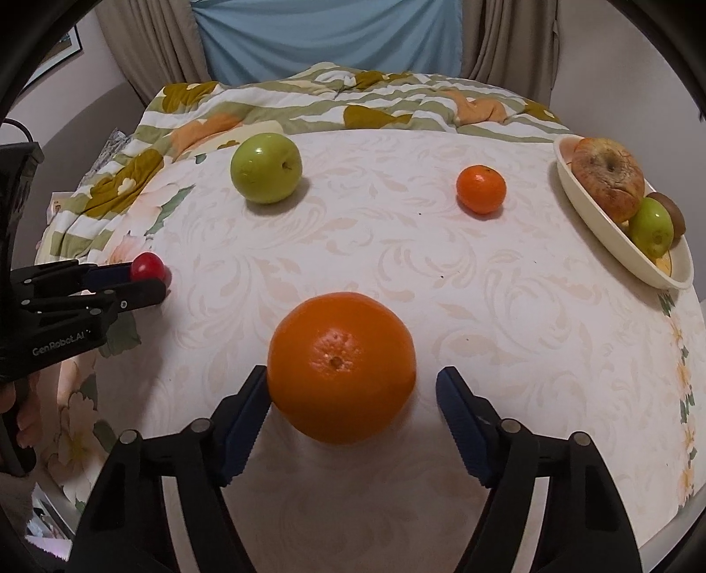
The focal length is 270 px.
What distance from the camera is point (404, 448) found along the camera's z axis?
0.355ft

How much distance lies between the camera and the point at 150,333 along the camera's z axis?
0.490 feet

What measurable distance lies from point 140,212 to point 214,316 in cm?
20.3

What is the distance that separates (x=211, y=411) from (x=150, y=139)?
1.079 meters

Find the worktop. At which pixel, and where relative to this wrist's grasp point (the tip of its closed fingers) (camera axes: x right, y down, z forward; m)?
(507,308), offset (0.085, -0.032, 0.006)

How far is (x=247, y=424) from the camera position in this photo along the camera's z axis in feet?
0.267

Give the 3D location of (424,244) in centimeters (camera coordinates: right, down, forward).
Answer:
(4.4, -3.5, 16.1)

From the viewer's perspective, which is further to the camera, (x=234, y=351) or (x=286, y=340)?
(x=234, y=351)

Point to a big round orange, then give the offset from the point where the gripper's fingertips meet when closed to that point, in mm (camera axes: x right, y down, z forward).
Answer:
[341, 366], offset (-5, -15, -43)

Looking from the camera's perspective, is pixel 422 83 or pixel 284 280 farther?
pixel 422 83

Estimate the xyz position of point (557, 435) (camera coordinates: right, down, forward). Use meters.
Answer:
(0.106, 0.070, 0.098)

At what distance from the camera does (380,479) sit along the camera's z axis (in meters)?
0.102

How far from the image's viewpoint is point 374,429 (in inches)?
3.60

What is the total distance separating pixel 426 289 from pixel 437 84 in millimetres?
982

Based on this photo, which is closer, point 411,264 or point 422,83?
point 411,264

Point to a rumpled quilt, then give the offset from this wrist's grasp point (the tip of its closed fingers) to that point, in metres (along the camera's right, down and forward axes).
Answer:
[309, 102], offset (-0.132, -0.629, 0.509)

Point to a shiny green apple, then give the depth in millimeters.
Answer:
(267, 169), 159 millimeters

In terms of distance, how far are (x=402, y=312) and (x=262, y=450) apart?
10.0 centimetres

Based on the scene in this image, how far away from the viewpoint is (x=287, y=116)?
0.624 m

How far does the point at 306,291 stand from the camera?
0.152m

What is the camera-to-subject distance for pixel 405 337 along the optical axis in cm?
10.3

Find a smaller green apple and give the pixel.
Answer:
[650, 232]

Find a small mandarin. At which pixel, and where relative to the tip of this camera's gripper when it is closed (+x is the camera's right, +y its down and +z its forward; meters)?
(481, 188), offset (0.082, -0.110, 0.022)
